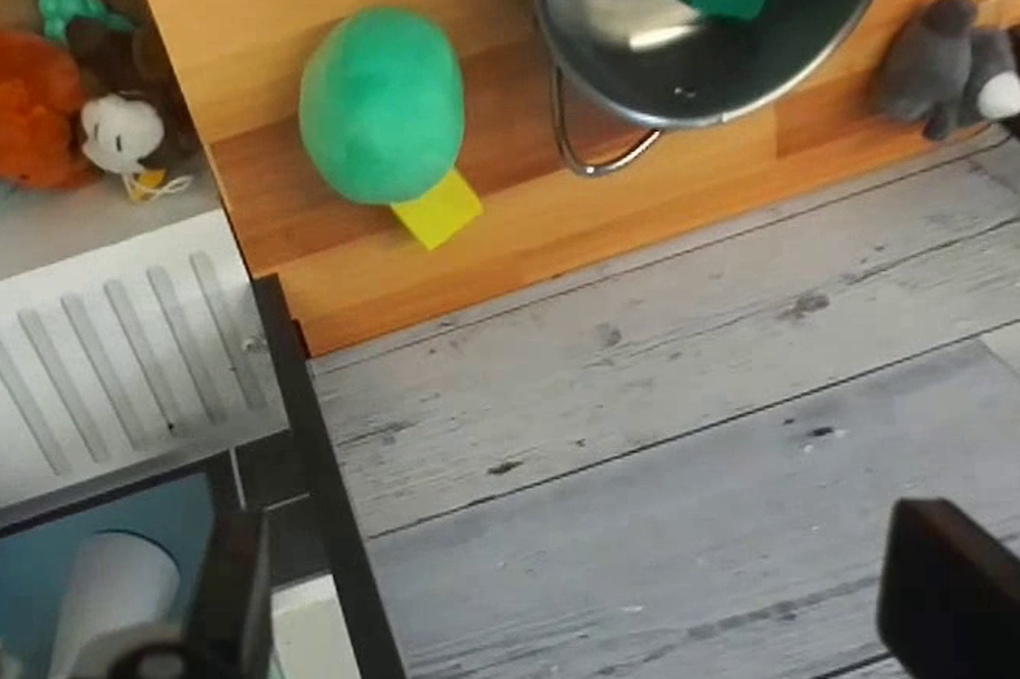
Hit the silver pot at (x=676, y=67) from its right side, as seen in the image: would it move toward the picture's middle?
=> yes
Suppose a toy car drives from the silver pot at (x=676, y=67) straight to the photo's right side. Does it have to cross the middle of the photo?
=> no
